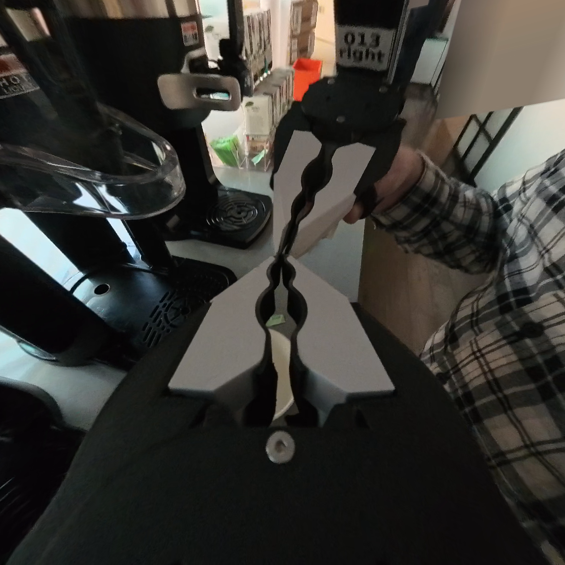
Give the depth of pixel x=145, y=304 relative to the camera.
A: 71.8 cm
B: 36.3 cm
B

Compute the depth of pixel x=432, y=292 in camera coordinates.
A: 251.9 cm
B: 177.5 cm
B

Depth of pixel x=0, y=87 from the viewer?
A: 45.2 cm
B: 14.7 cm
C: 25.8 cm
B

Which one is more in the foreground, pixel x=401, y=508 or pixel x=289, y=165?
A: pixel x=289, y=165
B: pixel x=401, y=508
B

